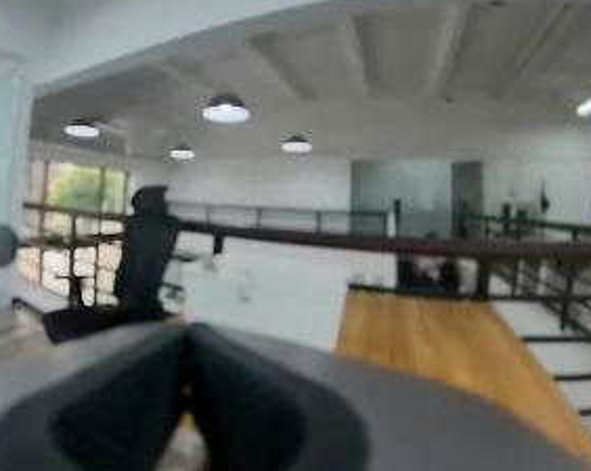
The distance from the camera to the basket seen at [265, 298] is 66.8 cm.
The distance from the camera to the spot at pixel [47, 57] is 206.7 cm.
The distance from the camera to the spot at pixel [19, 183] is 210.1 cm.
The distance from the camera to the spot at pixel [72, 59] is 195.7 cm.
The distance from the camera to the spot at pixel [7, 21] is 163.4 cm.
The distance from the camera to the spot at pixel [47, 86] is 213.0 cm.
